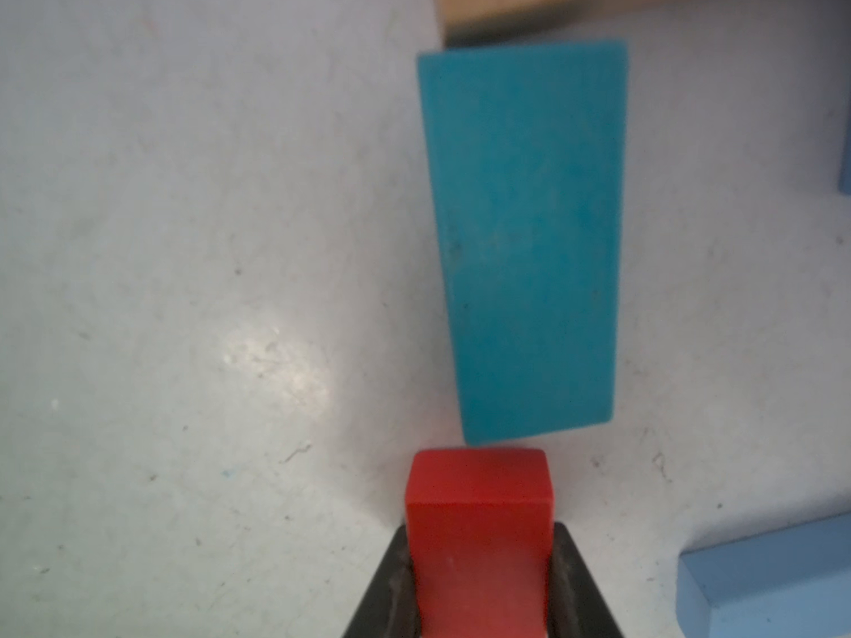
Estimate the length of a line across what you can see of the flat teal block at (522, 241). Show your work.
Real size ≈ 3.2 cm
Endpoints: (439, 250), (620, 231)
Apparent size = √((620 − 439)² + (250 − 231)²) = 182 px
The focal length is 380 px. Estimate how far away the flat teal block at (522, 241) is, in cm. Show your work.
Distance = focal length × real size / apparent size = 380 × 3.2 / 182 = 6.7 cm
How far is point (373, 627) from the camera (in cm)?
6.4
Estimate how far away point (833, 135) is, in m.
0.078
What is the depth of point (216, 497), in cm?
9.4
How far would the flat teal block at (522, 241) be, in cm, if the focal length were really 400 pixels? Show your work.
Distance = focal length × real size / apparent size = 400 × 3.2 / 182 = 7.0 cm
